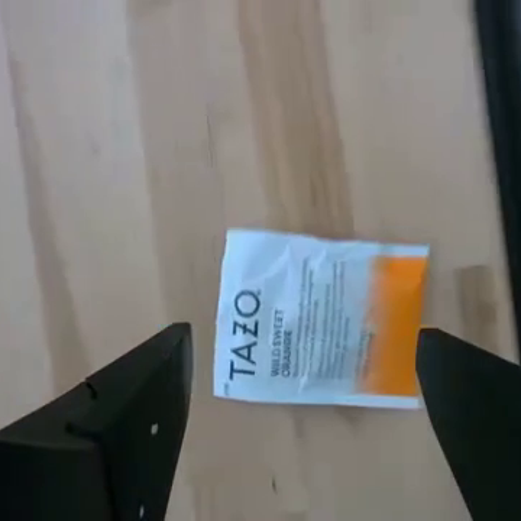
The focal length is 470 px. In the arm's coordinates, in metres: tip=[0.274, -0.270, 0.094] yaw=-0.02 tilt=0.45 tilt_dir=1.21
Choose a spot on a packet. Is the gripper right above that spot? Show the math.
Packet: at (320, 297)
Going straight down, the gripper lands at: (259, 326)
Offset right in the image ≈ 0.026 m
Offset up in the image ≈ 0.012 m
Image right, in the arm's axes = (cos(yaw), sin(yaw)) = (cos(-0.02), sin(-0.02)) = (1.000, -0.020)
Image up, in the arm's axes = (-sin(yaw), cos(yaw)) = (0.020, 1.000)
Move = offset right × image right + offset up × image up = 0.026 × (1.000, -0.020) + 0.012 × (0.020, 1.000) = (0.026, 0.011) m
Target = tip + move = (0.274, -0.270) + (0.026, 0.011) = (0.300, -0.259) m
Length of the move = √(0.026² + 0.011²) = 0.028 m
Lined up (within 0.02 m)? 0.028 ≥ 0.02, so no
